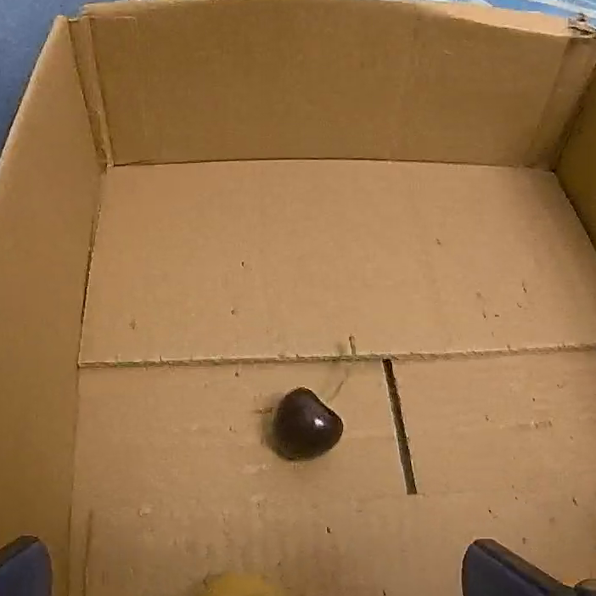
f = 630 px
Sliding the cardboard box at <469, 216> over to the small dark fruit at <308, 427> would move it in the image in this vertical direction: down.
The horizontal direction the small dark fruit at <308, 427> must move in the image to reach the cardboard box at <469, 216> is right.
